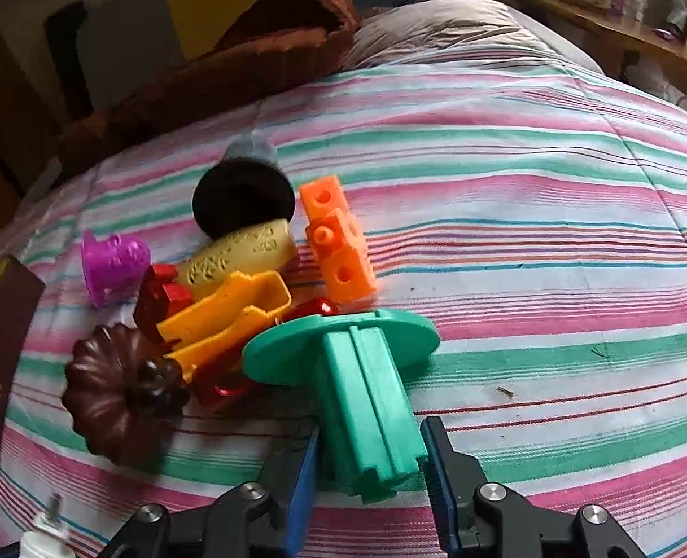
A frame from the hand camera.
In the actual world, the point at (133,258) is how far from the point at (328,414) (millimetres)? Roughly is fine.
176
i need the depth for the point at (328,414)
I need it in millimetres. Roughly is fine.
104
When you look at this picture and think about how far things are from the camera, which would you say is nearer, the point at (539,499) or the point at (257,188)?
point at (539,499)
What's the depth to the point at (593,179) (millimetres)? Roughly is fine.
186
